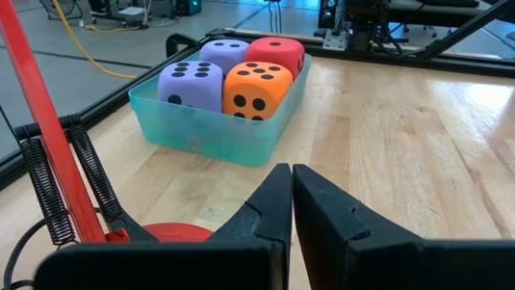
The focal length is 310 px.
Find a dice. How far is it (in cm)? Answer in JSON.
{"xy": [257, 81], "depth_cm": 37.3}
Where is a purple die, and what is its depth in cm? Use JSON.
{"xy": [223, 52], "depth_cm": 46.9}
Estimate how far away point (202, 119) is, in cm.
34.6
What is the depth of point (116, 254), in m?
0.035
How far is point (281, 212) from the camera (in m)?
0.070
